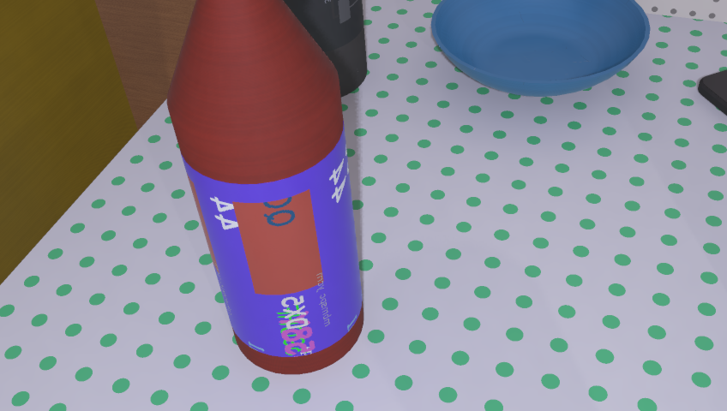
<question>Looking at this photo, what's the depth of pixel 341,159? Use a full sentence.</question>
<answer>In camera coordinates, pixel 341,159 has a depth of 32.8 cm.</answer>
<question>What depth would a depth sensor at the camera report for pixel 163,380? Use a full sentence.</question>
<answer>Looking through the camera, pixel 163,380 is about 39.6 cm away.</answer>
<question>Which is closest to the camera between the bowl located at 540,42 and pixel 495,305? Use a full sentence.</question>
<answer>Of the bowl located at 540,42 and pixel 495,305, nearest the camera position is pixel 495,305.</answer>
<question>depth from camera for pixel 540,221
Use a full sentence.</question>
<answer>Relative to the camera, pixel 540,221 sits at a depth of 45.8 cm.</answer>
<question>Say how far pixel 191,0 is from pixel 165,26. Use a full sentence.</question>
<answer>Between pixel 191,0 and pixel 165,26, the distance is 13.5 cm.</answer>
<question>How far does pixel 191,0 lie from the point of view of this shot? Use a full sentence.</question>
<answer>The distance between the lens and pixel 191,0 is 207.3 cm.</answer>
<question>As seen in the photo, which lies farther from the camera: pixel 271,407 or pixel 165,26? Use a full sentence.</question>
<answer>For pixel 271,407 versus pixel 165,26, the deeper object is pixel 165,26.</answer>
